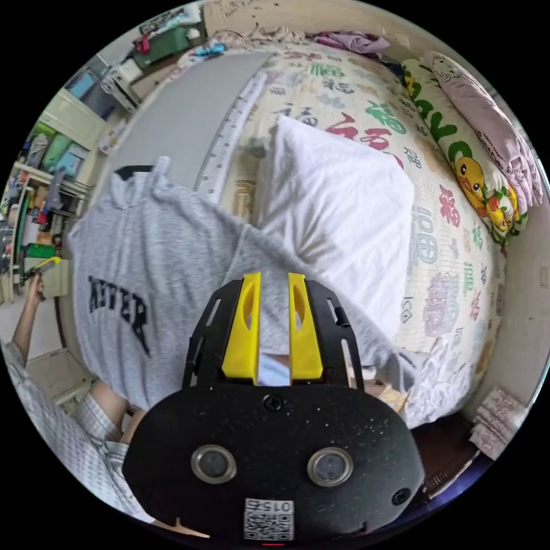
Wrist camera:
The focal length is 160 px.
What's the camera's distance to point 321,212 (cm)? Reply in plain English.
The camera sees point 321,212 at a depth of 15.4 cm.
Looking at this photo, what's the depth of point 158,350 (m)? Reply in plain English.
The distance from the camera to point 158,350 is 0.204 m.
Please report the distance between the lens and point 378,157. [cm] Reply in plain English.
The estimated depth of point 378,157 from the camera is 15.6 cm.
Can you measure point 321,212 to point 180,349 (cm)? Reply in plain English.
The distance of point 321,212 from point 180,349 is about 26.6 cm.
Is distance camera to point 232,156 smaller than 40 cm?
Yes
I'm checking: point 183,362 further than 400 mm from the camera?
No
